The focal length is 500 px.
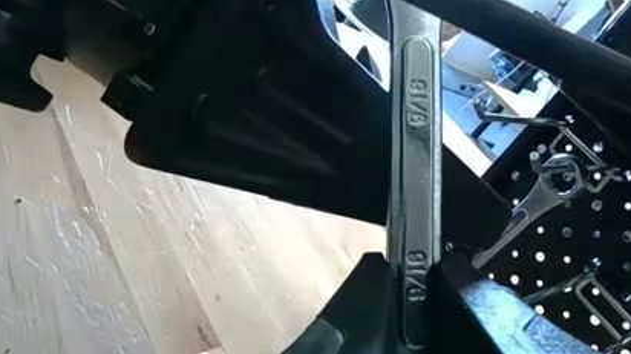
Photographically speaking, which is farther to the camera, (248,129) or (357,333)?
(248,129)

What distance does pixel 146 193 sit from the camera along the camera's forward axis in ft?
1.328

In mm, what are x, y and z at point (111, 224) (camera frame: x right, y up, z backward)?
(-141, -34, -362)

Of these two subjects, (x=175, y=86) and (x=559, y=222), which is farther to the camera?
(x=559, y=222)

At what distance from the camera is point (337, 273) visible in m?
0.461

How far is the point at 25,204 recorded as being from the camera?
0.337 metres

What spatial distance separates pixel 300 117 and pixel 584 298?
269 mm

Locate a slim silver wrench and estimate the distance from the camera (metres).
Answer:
[414,143], 0.101 metres

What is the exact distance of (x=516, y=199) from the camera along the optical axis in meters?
0.331

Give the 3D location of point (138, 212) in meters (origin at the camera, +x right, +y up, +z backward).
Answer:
(-0.130, -0.027, -0.385)

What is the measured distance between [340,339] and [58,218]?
325 millimetres

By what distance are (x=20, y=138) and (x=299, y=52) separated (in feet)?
1.108

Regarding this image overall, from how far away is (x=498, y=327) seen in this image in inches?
2.66

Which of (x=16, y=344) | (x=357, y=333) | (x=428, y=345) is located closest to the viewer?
(x=357, y=333)

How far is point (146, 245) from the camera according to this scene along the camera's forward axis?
1.198 ft

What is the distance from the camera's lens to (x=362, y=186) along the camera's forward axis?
0.115 m

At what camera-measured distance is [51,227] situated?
0.334 meters

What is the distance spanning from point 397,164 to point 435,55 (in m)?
0.025
